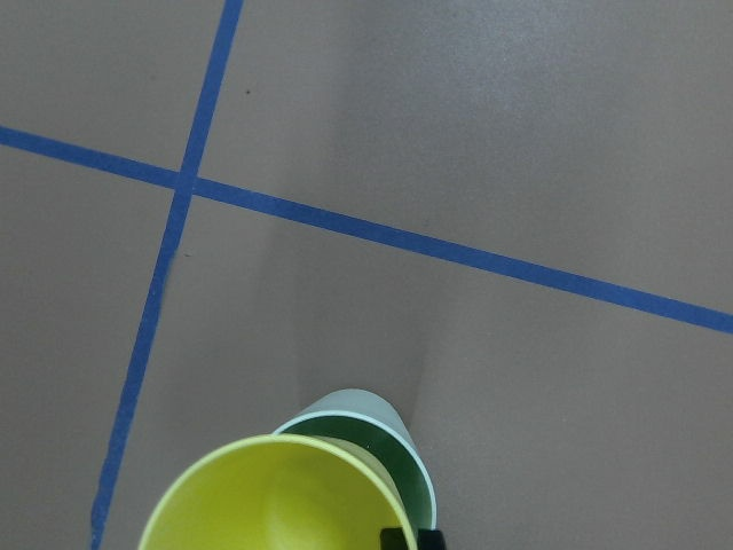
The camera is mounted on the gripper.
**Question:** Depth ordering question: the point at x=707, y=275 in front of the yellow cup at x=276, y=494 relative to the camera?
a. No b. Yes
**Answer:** a

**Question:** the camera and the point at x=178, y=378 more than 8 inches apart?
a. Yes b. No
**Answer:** a

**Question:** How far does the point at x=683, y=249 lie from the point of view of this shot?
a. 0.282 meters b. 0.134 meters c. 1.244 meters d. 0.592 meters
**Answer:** a

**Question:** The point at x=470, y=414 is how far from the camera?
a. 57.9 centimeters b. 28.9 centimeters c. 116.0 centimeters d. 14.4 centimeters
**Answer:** b

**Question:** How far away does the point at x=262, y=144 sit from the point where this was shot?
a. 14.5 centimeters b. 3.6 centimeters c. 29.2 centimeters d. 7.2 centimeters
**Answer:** c

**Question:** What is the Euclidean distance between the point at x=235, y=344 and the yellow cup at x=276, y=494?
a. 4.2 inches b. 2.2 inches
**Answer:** a

